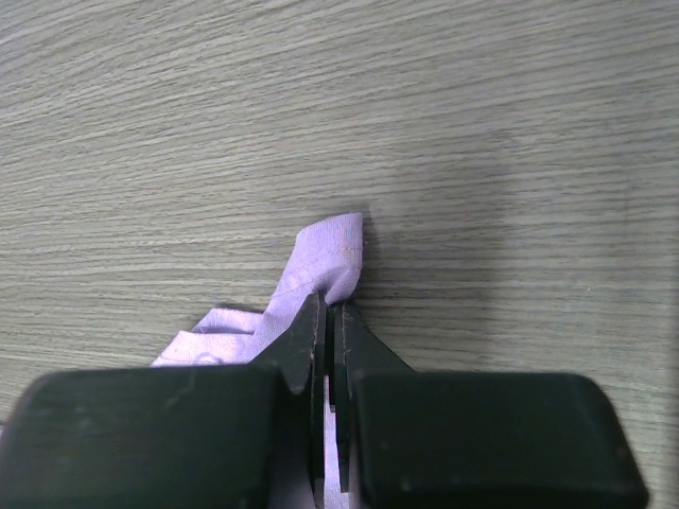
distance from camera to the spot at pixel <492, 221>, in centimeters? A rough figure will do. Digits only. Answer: 13
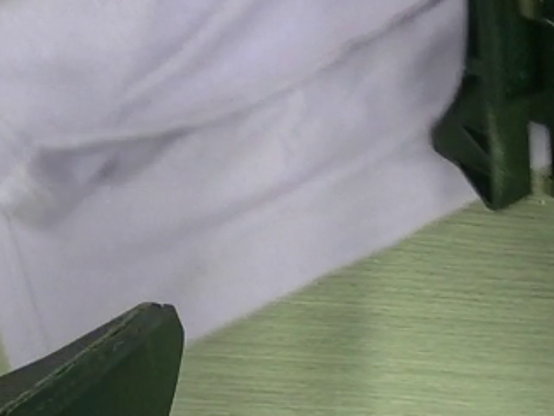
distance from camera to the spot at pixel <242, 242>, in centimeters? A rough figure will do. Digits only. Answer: 35
